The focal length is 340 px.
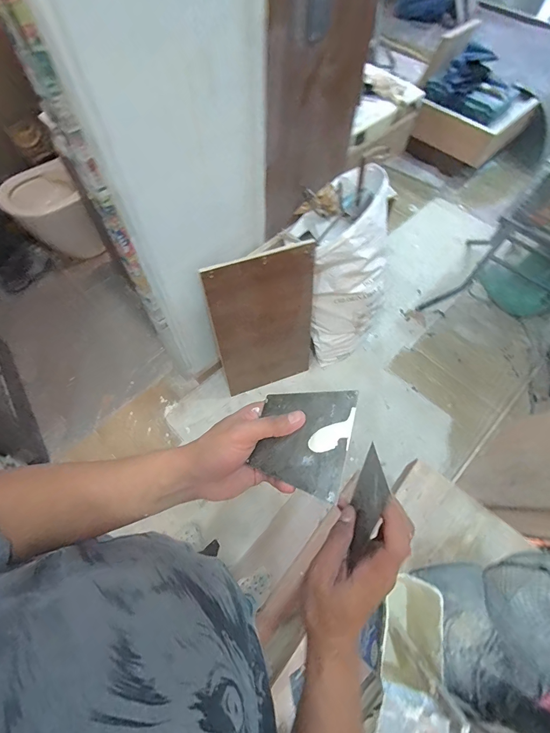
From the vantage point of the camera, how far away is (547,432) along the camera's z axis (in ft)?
4.038

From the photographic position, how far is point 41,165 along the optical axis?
1734 mm

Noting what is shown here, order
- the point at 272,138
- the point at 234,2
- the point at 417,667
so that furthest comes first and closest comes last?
the point at 272,138, the point at 234,2, the point at 417,667

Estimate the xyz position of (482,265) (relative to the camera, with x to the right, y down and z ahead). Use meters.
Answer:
(1.049, -0.512, 1.727)

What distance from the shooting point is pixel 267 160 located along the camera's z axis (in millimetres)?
1021

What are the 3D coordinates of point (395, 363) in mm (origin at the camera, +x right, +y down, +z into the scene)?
(594, -15, 1690)

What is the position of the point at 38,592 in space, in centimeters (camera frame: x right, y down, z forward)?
(-17.8, 16.9, 25.7)

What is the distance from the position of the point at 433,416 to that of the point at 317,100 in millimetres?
1289

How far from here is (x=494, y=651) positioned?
0.715m

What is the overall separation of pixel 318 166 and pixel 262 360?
2.415 ft

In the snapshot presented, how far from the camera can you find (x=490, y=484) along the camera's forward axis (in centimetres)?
122.5

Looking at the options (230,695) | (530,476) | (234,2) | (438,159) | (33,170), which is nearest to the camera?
(230,695)

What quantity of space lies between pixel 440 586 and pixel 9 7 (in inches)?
52.70

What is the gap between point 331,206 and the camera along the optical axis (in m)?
1.221

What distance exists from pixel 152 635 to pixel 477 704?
748 mm

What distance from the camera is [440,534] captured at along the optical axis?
2.844ft

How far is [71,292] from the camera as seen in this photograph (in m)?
1.905

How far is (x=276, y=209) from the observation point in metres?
1.197

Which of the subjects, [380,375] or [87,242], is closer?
[380,375]

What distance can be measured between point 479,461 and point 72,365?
1.896 meters

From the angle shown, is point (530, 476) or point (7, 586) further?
point (530, 476)

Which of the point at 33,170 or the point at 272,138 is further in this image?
the point at 33,170

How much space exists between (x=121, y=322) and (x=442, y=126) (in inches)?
84.12
